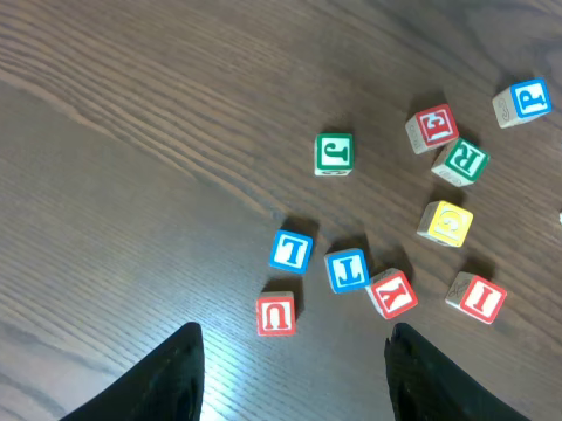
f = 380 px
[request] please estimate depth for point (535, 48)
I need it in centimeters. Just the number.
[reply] 34.4
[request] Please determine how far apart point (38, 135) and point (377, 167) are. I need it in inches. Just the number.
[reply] 12.3
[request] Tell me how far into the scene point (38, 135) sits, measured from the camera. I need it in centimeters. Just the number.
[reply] 35.3
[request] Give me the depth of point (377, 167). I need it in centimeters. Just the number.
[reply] 34.1
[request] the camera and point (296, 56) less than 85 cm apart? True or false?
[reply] true
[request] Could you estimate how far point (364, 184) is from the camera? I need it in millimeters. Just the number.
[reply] 341
